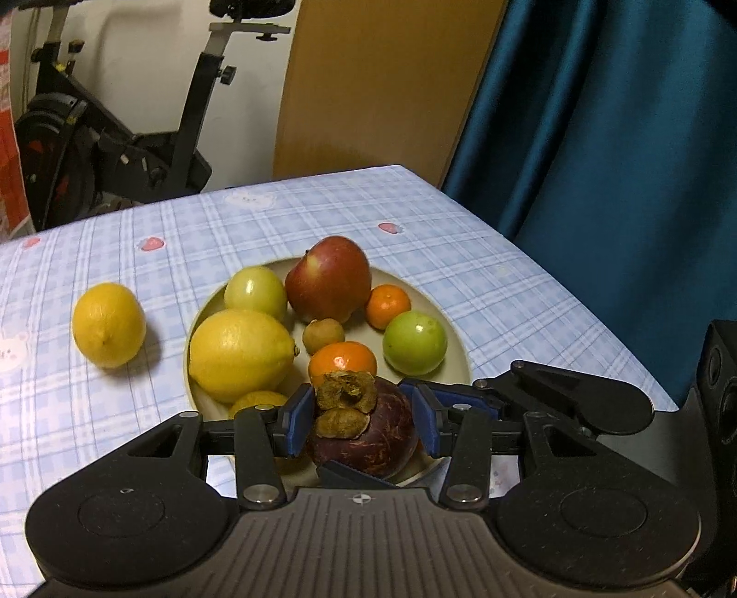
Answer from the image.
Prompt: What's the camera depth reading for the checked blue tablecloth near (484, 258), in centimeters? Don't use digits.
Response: forty centimetres

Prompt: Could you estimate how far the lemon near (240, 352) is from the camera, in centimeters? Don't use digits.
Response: seventeen centimetres

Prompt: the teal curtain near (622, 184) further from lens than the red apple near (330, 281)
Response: yes

